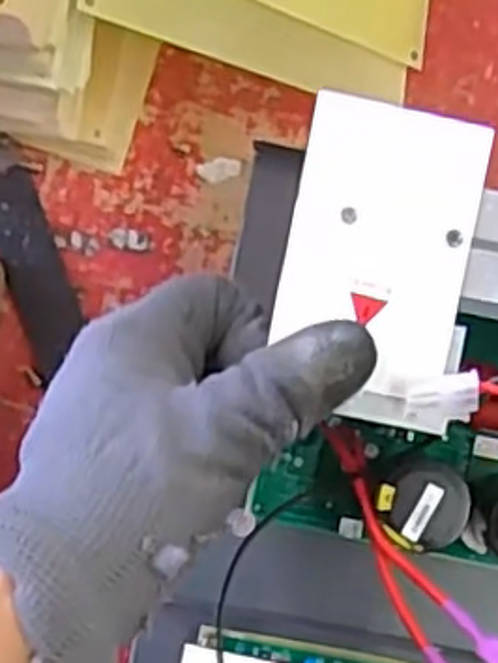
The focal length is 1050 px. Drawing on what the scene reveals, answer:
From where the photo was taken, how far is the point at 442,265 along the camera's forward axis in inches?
12.03

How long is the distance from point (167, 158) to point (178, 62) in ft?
0.140

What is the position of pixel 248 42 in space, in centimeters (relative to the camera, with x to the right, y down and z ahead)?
(0.1, -11.3, 44.4)

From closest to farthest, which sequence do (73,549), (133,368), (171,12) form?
(73,549), (133,368), (171,12)

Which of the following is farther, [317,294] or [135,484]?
[317,294]

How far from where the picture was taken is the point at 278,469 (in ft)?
1.206

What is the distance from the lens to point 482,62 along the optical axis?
481 millimetres

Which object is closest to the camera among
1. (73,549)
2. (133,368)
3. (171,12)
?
(73,549)

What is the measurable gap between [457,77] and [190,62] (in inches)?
4.66

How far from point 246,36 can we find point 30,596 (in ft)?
0.880

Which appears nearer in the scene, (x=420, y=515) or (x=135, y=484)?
(x=135, y=484)

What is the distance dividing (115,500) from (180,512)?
17 millimetres

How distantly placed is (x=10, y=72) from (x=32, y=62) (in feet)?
0.036

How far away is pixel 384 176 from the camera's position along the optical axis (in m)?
0.309

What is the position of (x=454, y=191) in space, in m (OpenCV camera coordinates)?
(0.059, -0.040, 0.307)

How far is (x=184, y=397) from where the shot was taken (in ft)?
0.917

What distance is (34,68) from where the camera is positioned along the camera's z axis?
0.403 m

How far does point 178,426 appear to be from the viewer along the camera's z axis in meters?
0.272

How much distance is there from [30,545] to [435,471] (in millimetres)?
124

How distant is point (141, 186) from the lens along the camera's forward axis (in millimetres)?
488

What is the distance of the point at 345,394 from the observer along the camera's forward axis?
0.964 feet

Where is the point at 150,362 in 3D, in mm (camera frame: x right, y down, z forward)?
(-26, 9, 290)

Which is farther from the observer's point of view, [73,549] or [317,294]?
[317,294]
